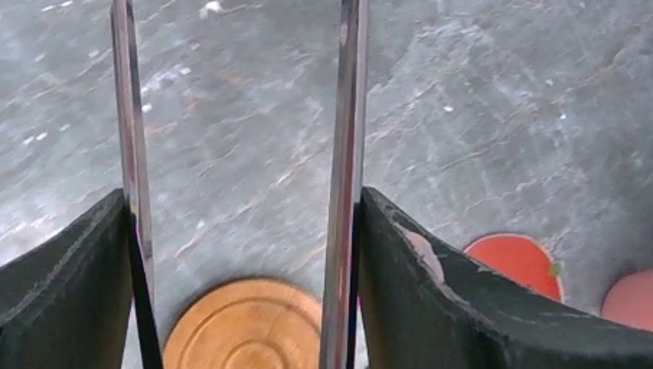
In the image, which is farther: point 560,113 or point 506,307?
point 560,113

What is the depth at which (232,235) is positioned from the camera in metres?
0.366

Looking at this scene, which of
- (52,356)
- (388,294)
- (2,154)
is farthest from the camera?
(2,154)

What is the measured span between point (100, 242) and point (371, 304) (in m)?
0.055

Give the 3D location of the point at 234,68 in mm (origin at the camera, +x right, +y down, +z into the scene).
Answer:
(-55, -69, 362)

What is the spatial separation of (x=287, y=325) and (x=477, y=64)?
200 millimetres

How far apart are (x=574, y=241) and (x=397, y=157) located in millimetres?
131

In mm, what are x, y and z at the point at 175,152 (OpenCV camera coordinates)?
(-88, -19, 355)

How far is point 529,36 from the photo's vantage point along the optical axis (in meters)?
0.413

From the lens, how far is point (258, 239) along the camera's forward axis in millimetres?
371

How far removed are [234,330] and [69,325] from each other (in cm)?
27.9

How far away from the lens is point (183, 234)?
359 millimetres

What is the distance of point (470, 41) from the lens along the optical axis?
0.402 metres

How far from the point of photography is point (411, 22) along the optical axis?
15.38 inches

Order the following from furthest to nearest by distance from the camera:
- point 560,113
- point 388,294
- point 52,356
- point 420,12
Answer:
point 560,113
point 420,12
point 388,294
point 52,356

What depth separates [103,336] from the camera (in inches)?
4.35

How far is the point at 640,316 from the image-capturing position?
15.60 inches

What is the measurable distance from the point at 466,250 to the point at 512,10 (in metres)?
0.156

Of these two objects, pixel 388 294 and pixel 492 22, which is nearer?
pixel 388 294

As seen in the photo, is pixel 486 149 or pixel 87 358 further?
pixel 486 149

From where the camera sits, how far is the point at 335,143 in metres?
0.377

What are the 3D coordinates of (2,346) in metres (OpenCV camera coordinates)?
(-0.035, 0.018, 0.066)

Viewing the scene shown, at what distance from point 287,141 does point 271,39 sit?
0.062 meters
